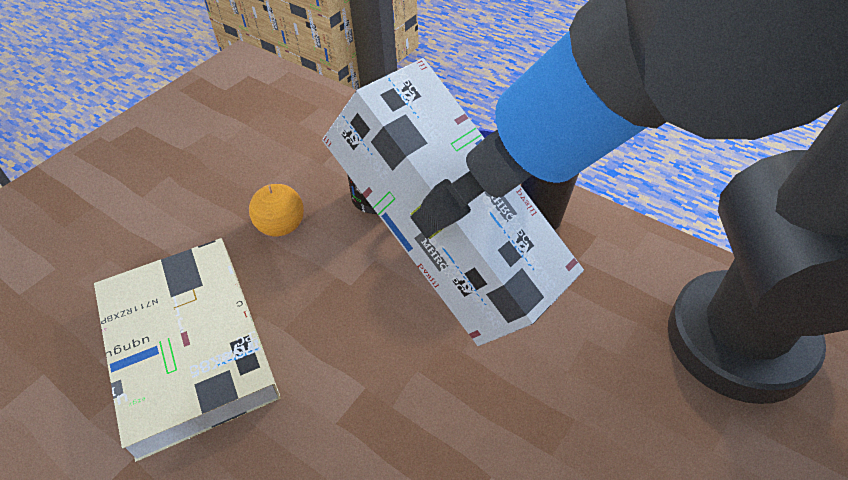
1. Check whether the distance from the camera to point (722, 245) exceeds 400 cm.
no
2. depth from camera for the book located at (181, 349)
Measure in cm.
60.0 cm
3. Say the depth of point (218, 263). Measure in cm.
66.8 cm
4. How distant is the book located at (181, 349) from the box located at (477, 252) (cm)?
33.1 cm
